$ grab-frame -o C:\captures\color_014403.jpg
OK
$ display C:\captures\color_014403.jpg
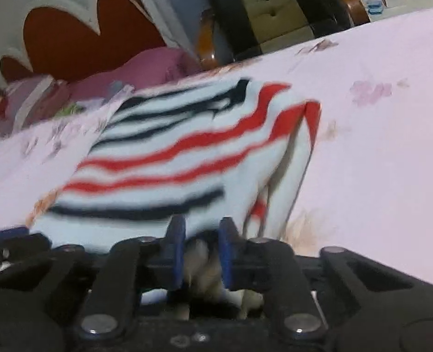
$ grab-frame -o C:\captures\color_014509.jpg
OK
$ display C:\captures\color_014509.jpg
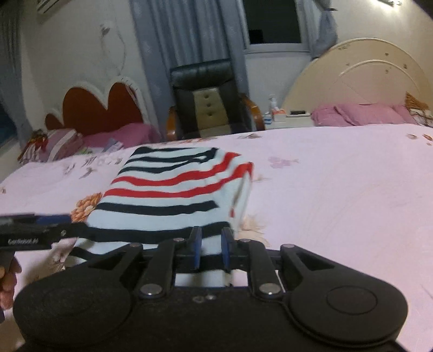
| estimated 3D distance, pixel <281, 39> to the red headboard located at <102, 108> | 66.1in |
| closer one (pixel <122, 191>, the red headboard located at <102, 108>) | Pixel <122, 191> |
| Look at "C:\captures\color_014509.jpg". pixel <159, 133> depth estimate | 67.1in |
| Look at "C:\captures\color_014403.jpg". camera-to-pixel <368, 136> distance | 9.4in |
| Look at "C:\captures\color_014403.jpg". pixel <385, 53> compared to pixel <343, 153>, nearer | Pixel <343, 153> |
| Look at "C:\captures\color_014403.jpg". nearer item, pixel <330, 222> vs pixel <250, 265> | Pixel <250, 265> |
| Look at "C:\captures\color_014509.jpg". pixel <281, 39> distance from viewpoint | 48.8in |
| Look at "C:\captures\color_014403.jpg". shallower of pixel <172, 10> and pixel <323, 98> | Pixel <323, 98> |
